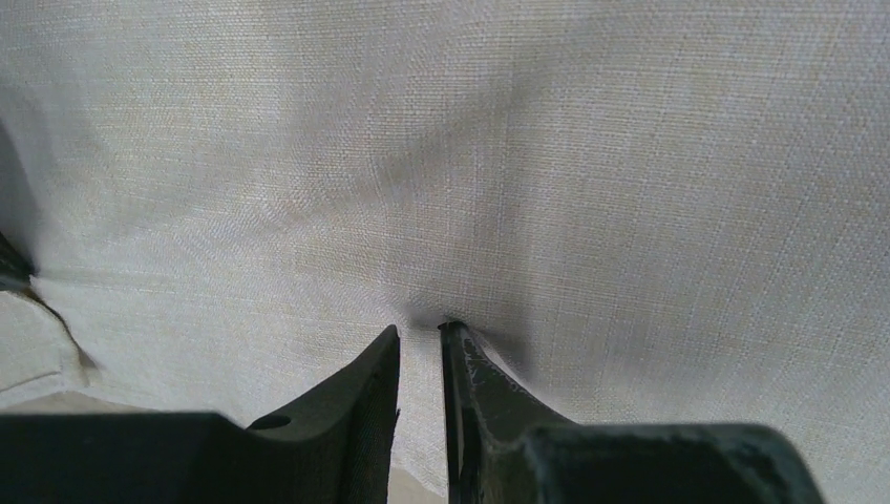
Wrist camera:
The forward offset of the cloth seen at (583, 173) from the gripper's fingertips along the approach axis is 1 centimetre.
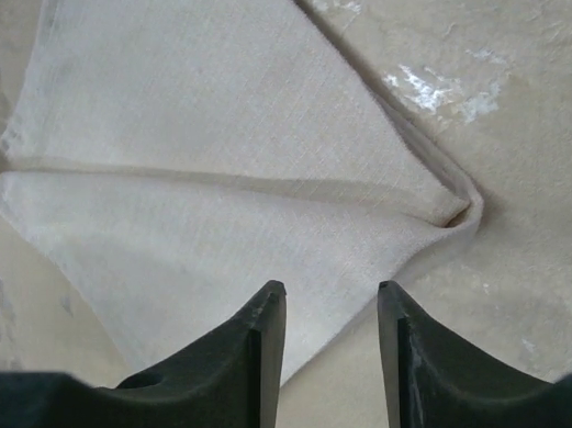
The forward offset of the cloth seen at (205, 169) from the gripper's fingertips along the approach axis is 10 centimetres.
